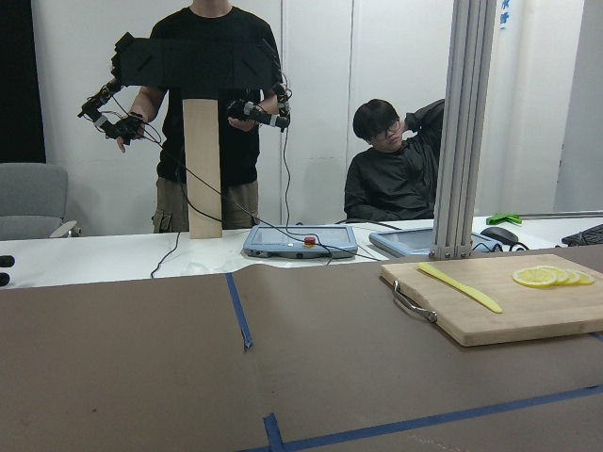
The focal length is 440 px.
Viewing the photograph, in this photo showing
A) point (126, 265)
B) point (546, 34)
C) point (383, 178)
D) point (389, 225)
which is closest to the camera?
point (126, 265)

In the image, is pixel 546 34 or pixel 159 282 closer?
pixel 159 282

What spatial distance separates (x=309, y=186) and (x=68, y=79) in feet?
4.69

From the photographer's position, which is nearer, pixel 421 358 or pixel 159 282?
pixel 421 358

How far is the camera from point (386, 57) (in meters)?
2.64

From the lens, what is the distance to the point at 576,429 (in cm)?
35.8

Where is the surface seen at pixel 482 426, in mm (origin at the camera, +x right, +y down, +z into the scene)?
(149, 164, 361)

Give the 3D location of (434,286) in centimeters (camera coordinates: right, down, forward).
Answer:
(18.6, 8.2, 61.4)

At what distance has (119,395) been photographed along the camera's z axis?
0.39m

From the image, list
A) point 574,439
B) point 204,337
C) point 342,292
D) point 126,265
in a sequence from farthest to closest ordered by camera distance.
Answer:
point 126,265, point 342,292, point 204,337, point 574,439

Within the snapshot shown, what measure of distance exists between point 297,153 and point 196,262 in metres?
1.68

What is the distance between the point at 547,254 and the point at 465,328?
1.254 feet

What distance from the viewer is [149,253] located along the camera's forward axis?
114.1 centimetres

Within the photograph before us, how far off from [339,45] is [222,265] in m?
1.93

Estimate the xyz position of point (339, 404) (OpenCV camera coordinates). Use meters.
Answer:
(0.033, 0.156, 0.388)

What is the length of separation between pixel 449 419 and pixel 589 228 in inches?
54.55

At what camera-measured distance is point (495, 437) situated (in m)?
0.35

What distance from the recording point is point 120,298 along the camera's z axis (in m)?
0.60

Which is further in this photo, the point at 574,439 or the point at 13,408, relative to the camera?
the point at 13,408

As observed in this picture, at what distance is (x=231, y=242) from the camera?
126.0 cm

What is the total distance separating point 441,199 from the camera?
756mm

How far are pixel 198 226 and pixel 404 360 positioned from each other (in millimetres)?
928

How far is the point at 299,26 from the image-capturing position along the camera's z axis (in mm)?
2473
